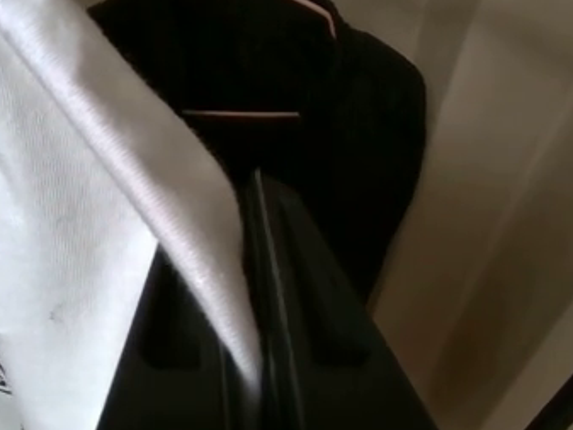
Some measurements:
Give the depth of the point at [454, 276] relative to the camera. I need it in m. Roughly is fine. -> about 0.77 m
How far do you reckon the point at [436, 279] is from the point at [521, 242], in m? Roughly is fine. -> about 0.15 m
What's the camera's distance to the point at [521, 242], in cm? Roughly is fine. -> about 67 cm
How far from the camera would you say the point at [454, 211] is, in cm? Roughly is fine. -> about 72 cm
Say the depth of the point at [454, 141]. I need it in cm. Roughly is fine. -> about 66 cm
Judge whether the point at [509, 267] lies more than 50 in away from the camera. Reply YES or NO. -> NO
